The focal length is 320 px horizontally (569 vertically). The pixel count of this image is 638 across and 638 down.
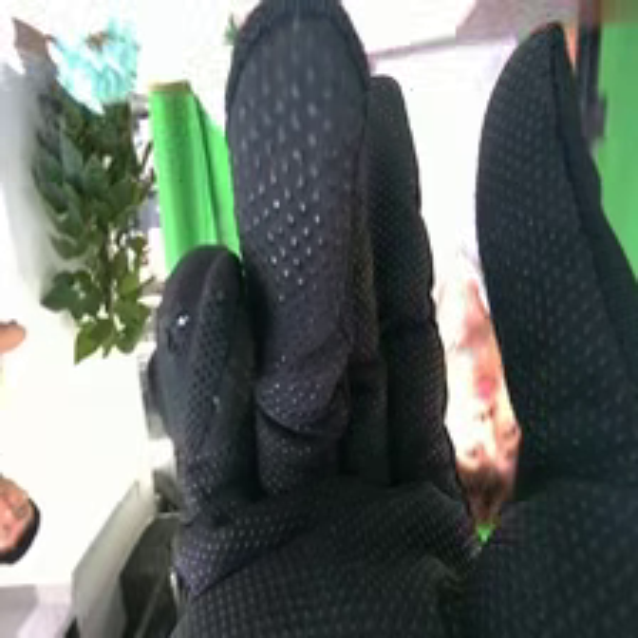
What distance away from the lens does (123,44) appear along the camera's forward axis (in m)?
0.184
